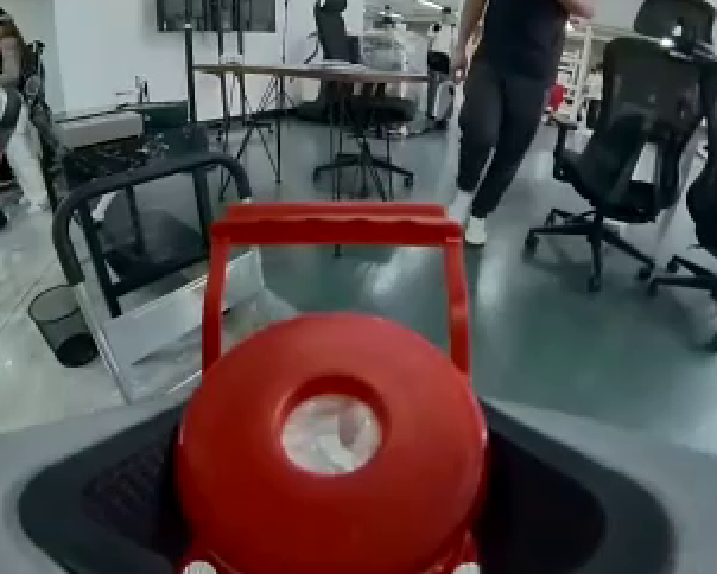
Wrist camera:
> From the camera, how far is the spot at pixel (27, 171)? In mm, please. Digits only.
2008
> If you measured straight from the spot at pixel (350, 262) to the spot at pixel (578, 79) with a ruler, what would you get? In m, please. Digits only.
5.532
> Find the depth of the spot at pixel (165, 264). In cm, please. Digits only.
123.4
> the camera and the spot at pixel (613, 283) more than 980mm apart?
yes
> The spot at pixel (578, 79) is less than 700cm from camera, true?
yes
